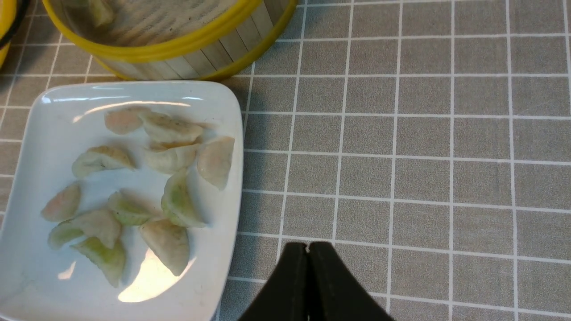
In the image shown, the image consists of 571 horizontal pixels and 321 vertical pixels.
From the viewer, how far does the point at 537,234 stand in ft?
1.062

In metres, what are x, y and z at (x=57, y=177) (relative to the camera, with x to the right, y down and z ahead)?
(-0.248, 0.010, 0.427)

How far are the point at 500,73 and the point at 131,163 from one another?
1.185ft

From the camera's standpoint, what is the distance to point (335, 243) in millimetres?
354

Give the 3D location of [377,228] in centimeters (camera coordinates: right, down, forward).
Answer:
(7.2, 5.3, 35.0)

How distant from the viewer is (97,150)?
405 mm

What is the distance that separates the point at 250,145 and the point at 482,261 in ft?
0.751

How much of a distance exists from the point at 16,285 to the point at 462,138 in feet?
1.448

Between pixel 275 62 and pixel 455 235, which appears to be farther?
pixel 275 62

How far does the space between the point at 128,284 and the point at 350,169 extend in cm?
23.1

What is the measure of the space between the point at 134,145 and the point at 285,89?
0.537ft

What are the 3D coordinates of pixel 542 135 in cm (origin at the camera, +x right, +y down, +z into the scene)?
(21.1, -2.8, 34.5)

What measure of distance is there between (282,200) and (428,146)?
14.1 cm

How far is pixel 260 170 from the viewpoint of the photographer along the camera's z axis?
388 millimetres

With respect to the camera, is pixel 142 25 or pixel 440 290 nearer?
pixel 440 290

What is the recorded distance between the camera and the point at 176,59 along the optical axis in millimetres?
375

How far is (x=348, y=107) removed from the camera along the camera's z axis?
38.8 centimetres

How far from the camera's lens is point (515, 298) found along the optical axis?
313mm

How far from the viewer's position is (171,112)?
412 millimetres

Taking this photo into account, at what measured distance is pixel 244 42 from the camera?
0.394 meters

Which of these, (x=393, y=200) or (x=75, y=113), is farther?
(x=75, y=113)
